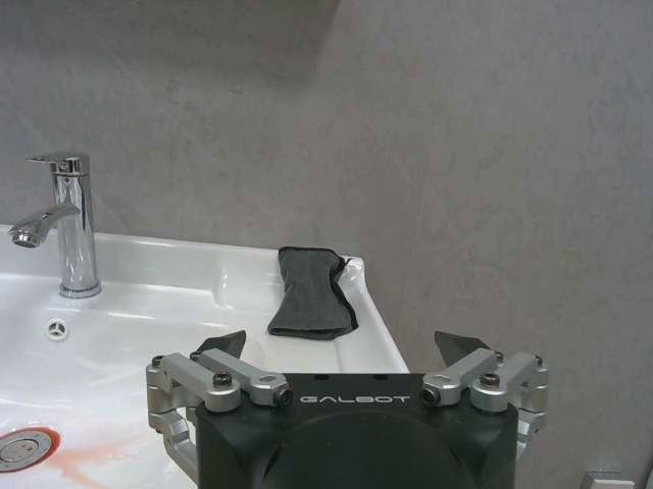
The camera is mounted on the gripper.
Distance of the point at <44, 468> from camera < 20 centimetres? Write 1 for yes and 0 for no. 0
Distance of the point at <506, 23> from camera < 100 centimetres? Write 1 for yes and 0 for no. 1
Distance of the point at <180, 313> from camera < 30 centimetres? Write 1 for yes and 0 for no. 0
Distance of the point at <554, 348> from camera < 100 centimetres? Write 1 for yes and 0 for no. 1
Distance of the point at <281, 97> from camera < 30 centimetres? Write 1 for yes and 0 for no. 0
Distance of the point at <88, 187> from camera < 93 centimetres? Write 1 for yes and 0 for no. 1
From the viewpoint of this shot, is the point at <214, 152> under 100 centimetres away? Write 1 for yes and 0 for no. 1
